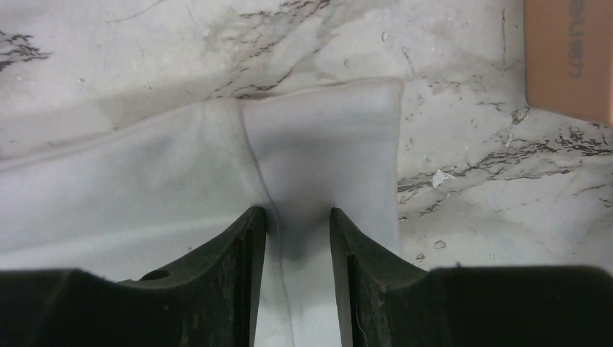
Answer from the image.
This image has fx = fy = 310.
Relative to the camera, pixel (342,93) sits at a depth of 0.131 m.
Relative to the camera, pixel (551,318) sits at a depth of 0.030 m.
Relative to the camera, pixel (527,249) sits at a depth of 0.160 m.
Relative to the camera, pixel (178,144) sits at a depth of 0.136 m.
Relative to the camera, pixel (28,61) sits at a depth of 0.140 m.
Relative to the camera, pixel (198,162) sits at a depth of 0.139 m.
